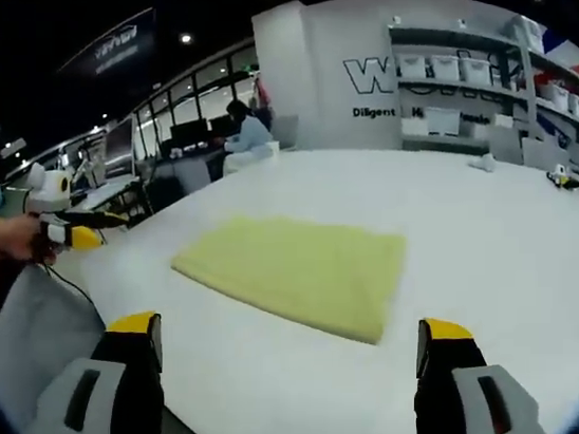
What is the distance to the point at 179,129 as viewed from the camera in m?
2.534

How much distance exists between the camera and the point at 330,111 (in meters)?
2.540

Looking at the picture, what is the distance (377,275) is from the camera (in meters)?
0.282

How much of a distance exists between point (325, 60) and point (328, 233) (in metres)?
2.714

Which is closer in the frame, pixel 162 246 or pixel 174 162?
pixel 162 246

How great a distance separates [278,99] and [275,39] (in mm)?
840

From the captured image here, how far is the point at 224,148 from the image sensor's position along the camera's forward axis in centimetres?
233.8

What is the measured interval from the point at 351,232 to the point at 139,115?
6965 mm

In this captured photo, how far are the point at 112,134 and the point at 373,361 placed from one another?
1099 mm

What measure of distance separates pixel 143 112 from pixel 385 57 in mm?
6025

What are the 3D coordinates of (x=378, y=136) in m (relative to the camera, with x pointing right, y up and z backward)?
(1.071, 0.960, -2.415)

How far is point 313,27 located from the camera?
2.071 metres

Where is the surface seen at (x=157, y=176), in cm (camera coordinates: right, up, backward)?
(-177.9, 54.8, -263.3)

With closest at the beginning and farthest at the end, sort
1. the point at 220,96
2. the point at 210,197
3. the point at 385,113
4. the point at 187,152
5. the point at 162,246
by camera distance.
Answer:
the point at 162,246
the point at 210,197
the point at 385,113
the point at 187,152
the point at 220,96

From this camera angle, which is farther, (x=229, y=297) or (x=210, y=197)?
(x=210, y=197)

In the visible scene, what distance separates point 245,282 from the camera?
1.031 feet

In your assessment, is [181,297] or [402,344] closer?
[402,344]

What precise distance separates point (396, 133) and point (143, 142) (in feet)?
20.897

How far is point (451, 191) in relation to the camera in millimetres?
490

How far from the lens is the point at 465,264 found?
0.258m

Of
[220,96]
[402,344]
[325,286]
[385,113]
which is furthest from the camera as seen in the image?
[220,96]

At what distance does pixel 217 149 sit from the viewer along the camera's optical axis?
2310 mm

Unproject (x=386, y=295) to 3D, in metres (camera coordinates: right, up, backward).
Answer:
(0.119, -0.096, -0.246)
